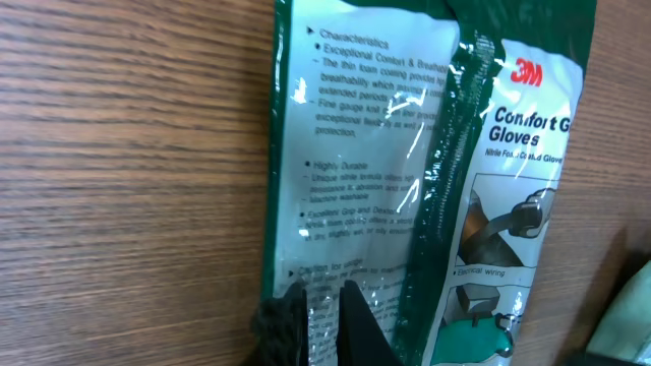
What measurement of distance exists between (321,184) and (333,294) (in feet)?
0.125

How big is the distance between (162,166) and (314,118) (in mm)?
43

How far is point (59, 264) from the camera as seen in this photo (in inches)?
3.35

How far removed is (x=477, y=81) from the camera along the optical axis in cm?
10.7

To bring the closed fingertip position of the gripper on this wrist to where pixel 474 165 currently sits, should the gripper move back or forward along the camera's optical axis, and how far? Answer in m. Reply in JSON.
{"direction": "forward", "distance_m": 0.024}

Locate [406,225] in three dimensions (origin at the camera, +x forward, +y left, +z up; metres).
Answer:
(0.115, -0.028, -0.014)

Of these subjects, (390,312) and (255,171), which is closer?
(255,171)

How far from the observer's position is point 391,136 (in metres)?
0.101

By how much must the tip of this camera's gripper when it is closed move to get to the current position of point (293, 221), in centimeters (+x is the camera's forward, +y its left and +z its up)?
(0.0, 0.9, 2.3)

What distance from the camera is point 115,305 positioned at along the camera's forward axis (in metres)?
0.093

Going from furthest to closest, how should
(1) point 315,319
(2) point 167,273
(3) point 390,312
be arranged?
(3) point 390,312, (2) point 167,273, (1) point 315,319

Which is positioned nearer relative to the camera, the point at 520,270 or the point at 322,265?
the point at 322,265

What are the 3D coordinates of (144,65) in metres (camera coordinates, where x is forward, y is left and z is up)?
(0.082, 0.045, 0.030)

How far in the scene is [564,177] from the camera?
0.164 m

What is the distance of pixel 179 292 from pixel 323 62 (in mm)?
80

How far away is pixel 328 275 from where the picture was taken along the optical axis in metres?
0.105

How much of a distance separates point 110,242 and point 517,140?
13.8cm

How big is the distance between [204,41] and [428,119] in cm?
6.9

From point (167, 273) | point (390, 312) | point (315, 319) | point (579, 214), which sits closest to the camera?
point (315, 319)

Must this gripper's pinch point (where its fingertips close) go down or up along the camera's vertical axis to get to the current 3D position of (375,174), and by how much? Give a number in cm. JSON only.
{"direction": "up", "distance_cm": 3.7}

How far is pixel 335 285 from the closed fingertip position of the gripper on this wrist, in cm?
1.3

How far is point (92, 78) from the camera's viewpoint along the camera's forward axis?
7.8 cm

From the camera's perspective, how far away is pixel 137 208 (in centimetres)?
8.9

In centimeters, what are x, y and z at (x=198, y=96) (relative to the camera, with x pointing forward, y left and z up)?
(8.9, 3.4, 2.4)

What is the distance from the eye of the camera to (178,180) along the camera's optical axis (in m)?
0.092

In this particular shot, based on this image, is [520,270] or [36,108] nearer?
[36,108]

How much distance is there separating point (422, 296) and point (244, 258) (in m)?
0.069
